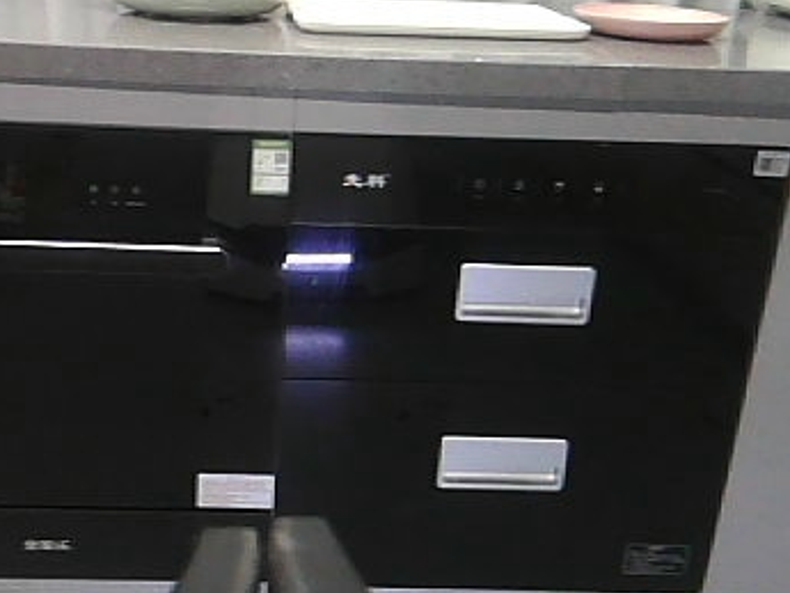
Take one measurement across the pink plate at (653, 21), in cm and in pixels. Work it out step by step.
Real size ≈ 17.8 cm
Endpoints: (575, 15), (721, 28)
Apparent size = √((721 - 575)² + (28 - 15)²) = 147 px
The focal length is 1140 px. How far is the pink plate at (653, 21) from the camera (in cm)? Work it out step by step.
Depth = focal length · real size / apparent size = 1140 · 17.8 / 147 = 138.0 cm
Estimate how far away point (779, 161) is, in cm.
131.5
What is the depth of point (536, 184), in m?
1.31
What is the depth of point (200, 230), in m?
1.31
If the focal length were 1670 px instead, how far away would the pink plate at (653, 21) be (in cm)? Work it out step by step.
Depth = focal length · real size / apparent size = 1670 · 17.8 / 147 = 202.2 cm
